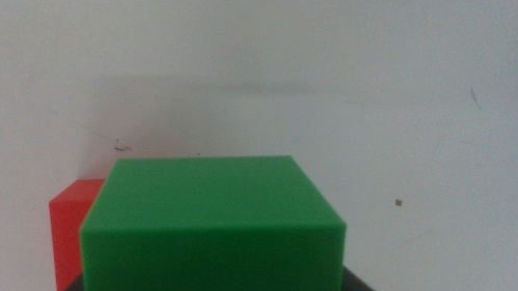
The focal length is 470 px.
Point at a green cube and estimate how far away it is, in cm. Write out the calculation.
Pixel: (212, 232)
Endpoints: (83, 262), (341, 262)
Size in the image = 341 - 83 = 258 px
Actual size ~ 5.3 cm
Depth = focal length * actual size / size in the image = 470 * 5.3 / 258 = 9.7 cm
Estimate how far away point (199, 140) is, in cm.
21.1
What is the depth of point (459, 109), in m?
0.217
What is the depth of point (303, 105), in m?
0.212
